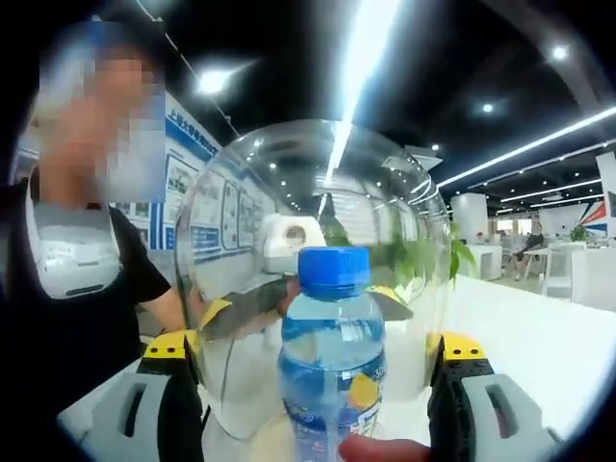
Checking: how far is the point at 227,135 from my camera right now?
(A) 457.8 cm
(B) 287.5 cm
B

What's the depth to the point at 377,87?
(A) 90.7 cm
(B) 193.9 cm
B

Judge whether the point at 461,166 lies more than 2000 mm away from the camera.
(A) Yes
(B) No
A

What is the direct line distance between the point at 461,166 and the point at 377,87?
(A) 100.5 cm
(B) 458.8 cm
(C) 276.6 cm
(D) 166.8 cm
C

